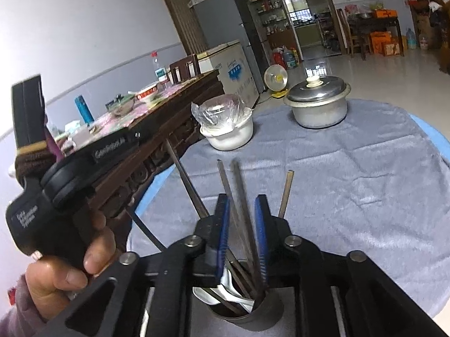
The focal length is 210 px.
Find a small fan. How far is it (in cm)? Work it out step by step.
Location: (276, 78)
Edge pixels: (264, 81), (287, 81)
Size in pixels = 287 - 264 = 23 px
True size ≈ 30.6 cm
Distance from the camera = focal length · true size / size in pixels = 210 · 30.6 / 23 = 279.4 cm
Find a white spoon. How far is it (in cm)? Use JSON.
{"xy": [232, 291], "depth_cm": 21.4}
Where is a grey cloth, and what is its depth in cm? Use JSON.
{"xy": [357, 177], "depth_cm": 39.5}
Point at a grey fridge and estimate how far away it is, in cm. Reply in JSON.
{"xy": [222, 18], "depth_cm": 267.8}
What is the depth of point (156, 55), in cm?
105.9
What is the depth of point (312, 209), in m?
0.377
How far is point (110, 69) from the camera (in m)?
1.518
